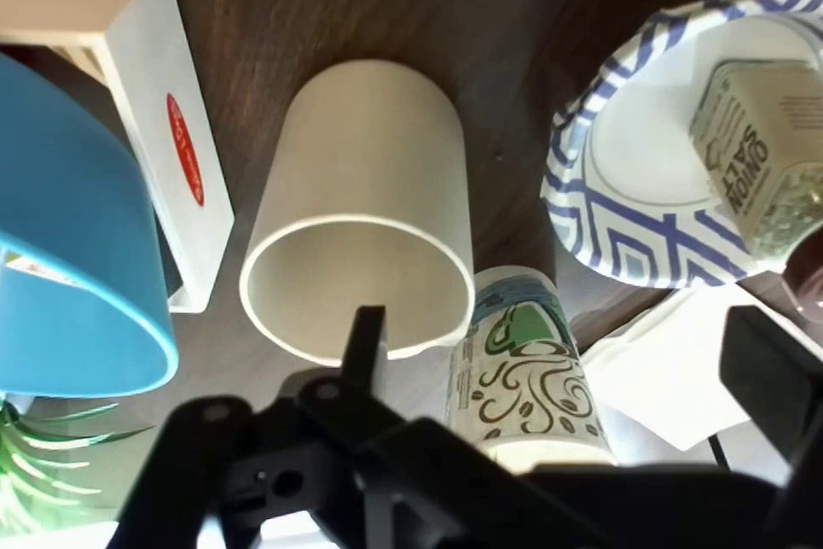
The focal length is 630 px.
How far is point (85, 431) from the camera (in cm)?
96.5
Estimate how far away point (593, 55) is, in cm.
26.1
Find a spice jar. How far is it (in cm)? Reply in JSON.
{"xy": [803, 157], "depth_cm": 21.2}
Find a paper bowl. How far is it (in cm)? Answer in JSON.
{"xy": [648, 166], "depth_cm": 29.6}
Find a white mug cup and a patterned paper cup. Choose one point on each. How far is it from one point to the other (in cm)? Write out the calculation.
White mug cup: pixel (372, 152), depth ~ 21.2 cm
Patterned paper cup: pixel (530, 370), depth ~ 28.8 cm
Difference across the image ~ 11.0 cm
Depth difference = 28.8 - 21.2 = 7.6 cm
Total distance = sqrt(difference across the image**2 + depth difference**2) = sqrt(11.0**2 + 7.6**2) = 13.4 cm
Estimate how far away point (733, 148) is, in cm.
24.3
